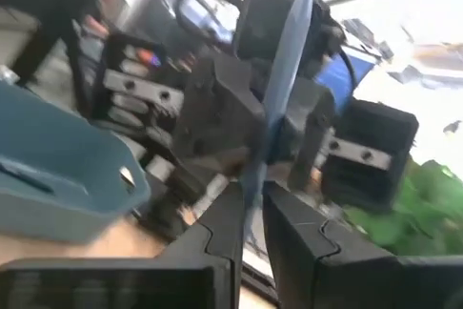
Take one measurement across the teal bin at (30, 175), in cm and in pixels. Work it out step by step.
Real size: about 20.1 cm
Edge pixels: (5, 233), (58, 108)
Size in pixels = sqrt((58 - 5)^2 + (233 - 108)^2) = 136 px
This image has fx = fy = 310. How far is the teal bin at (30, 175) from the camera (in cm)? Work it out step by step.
Depth = focal length * real size / size in pixels = 310 * 20.1 / 136 = 45.8 cm
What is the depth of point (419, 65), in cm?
403.8
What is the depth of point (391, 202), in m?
0.176
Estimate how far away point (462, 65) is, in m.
3.846
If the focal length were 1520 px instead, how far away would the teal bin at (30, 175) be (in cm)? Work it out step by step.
Depth = focal length * real size / size in pixels = 1520 * 20.1 / 136 = 224.6 cm
